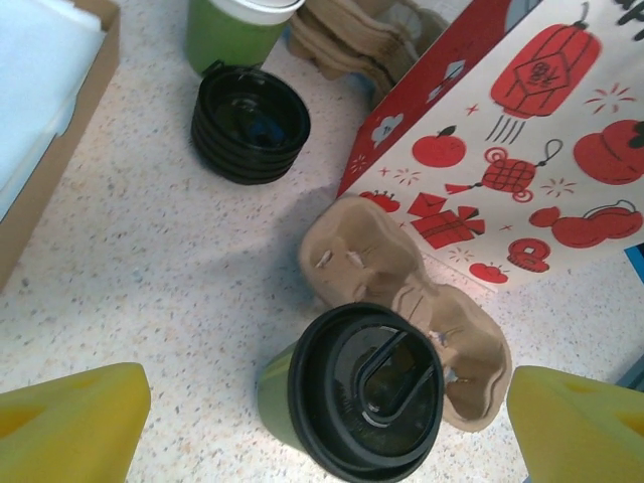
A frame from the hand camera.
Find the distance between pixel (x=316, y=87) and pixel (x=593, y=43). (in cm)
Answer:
26.9 centimeters
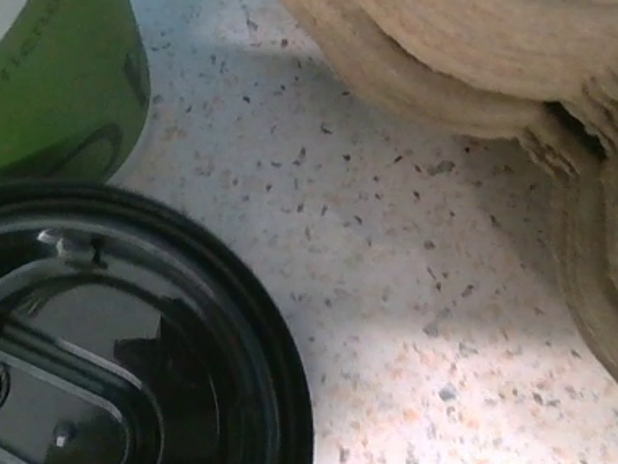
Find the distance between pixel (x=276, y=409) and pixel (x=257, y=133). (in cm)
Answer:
9.4 centimeters
